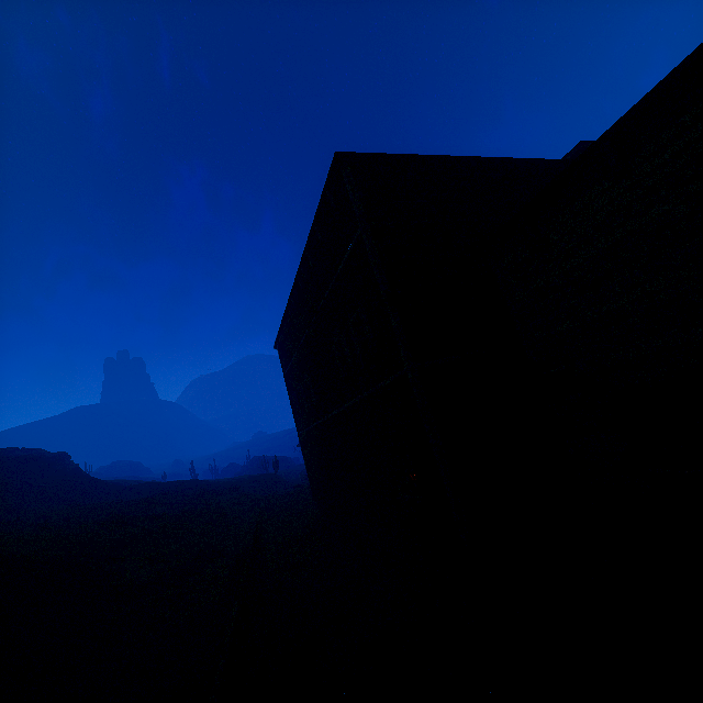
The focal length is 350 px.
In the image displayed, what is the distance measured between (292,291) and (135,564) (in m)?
13.9

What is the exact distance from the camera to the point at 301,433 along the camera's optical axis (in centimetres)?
2169

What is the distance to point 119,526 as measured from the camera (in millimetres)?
19547

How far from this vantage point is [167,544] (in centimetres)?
1820

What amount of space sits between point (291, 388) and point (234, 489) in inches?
915

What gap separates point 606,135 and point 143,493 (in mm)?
48334

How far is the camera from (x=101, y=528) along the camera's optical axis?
19031 mm

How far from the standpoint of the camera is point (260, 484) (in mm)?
44781

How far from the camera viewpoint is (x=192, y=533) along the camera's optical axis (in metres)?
21.0

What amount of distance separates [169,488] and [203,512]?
18953 millimetres

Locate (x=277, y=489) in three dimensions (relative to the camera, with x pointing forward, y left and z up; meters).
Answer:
(44.34, 9.35, -17.39)

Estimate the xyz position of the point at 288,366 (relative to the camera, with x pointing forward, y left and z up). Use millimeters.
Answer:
(21750, 3908, -918)

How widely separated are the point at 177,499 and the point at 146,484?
13.5 meters

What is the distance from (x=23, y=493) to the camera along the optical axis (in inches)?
1308

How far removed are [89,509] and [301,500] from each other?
19147mm

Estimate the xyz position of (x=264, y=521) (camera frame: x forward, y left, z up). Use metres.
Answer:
(24.67, 6.13, -11.91)

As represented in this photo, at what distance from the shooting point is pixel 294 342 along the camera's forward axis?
1897 centimetres

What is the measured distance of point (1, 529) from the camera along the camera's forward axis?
22.8 m
